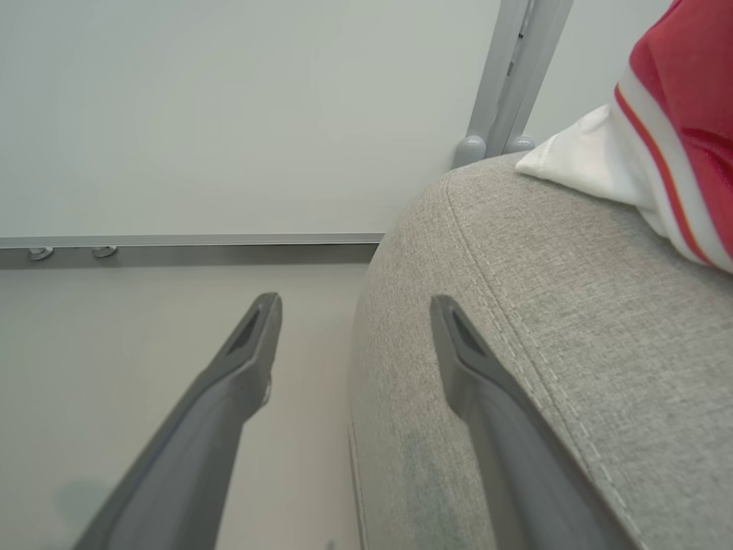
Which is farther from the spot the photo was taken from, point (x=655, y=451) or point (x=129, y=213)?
point (x=129, y=213)
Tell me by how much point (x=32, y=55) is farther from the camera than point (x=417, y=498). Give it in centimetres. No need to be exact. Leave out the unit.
20
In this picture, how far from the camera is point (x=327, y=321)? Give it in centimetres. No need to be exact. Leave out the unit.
54
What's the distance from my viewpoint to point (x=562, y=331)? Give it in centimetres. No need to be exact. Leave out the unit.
14
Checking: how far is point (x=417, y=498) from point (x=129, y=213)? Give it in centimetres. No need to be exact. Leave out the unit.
53
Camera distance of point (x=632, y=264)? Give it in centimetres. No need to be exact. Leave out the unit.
15
